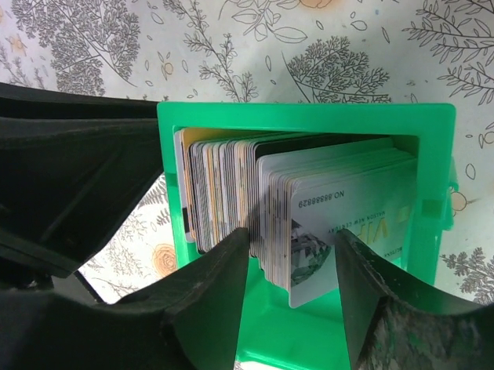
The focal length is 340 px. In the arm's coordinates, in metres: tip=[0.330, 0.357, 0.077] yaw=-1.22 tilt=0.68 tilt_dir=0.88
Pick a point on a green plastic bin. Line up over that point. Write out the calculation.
Green plastic bin: pixel (292, 339)
Spot straight below the gripper: (292, 233)
Gap right in the image: about -0.021 m
Gap up in the image: about -0.101 m
Image right, in the arm's axes = (cos(yaw), sin(yaw)) = (cos(-1.22), sin(-1.22)) = (0.344, -0.939)
Image up, in the arm's axes = (-sin(yaw), cos(yaw)) = (0.939, 0.344)
Move = gap right * image right + gap up * image up = -0.021 * (0.344, -0.939) + (-0.101) * (0.939, 0.344) = (-0.102, -0.015) m
Goal = tip + move = (0.330, 0.357) + (-0.102, -0.015) = (0.228, 0.342) m
Length of the move = sqrt((-0.102)^2 + (-0.015)^2) = 0.103 m
Lined up to begin with (within 0.02 m)? 0.103 >= 0.02, so no
